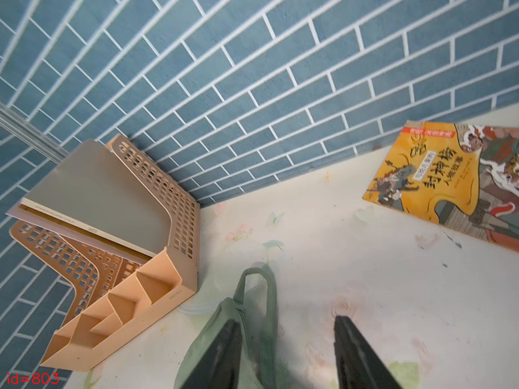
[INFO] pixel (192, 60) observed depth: 0.446 m.
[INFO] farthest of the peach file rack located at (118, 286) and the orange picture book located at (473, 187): The peach file rack.
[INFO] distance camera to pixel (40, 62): 0.525 m.
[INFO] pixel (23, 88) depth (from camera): 0.586 m.
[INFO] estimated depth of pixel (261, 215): 0.530 m.
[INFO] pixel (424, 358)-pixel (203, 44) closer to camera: Pixel (424, 358).
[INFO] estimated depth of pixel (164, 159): 0.654 m.
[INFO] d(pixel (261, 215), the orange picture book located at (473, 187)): 0.392 m.
